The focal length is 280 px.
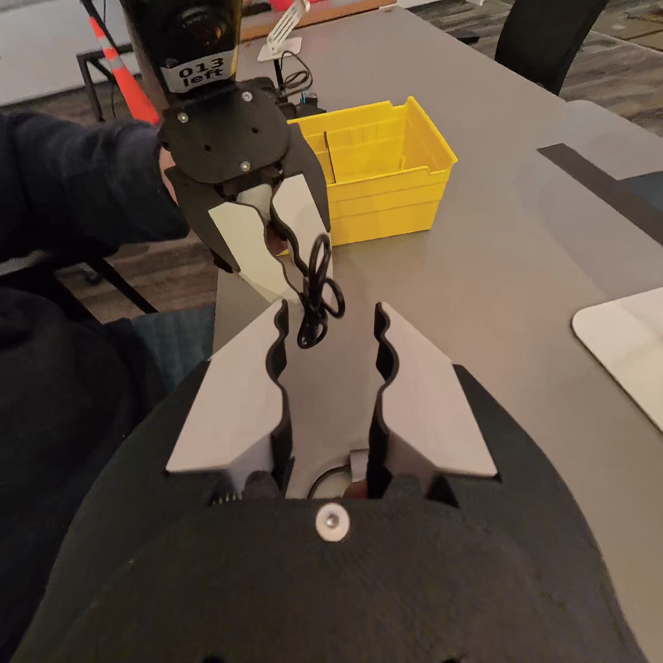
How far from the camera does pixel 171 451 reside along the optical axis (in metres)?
0.07

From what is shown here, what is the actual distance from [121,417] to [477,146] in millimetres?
697

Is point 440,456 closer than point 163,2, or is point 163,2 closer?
point 440,456

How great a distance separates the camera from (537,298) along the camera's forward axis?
1.077ft

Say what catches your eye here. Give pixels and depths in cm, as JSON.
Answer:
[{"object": "orange cone", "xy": [122, 79], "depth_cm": 251.2}, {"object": "yellow bin", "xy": [387, 179], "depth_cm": 33.4}]

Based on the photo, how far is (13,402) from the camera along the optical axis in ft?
0.68

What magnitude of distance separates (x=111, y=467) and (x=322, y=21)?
1874mm

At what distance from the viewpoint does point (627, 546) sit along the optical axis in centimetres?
20.3

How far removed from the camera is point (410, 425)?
7.2 centimetres

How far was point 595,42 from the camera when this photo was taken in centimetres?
238.2

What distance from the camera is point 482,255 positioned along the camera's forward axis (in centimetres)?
37.7

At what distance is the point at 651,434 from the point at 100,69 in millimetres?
4448

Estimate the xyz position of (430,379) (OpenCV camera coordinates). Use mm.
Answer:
(31, 15, 86)

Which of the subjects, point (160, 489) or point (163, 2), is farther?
point (163, 2)

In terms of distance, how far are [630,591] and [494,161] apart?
1.873ft

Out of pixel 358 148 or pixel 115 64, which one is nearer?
pixel 358 148

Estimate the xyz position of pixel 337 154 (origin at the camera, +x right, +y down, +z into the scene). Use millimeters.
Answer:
(11, -311, 490)

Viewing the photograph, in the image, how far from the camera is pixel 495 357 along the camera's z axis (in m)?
0.30
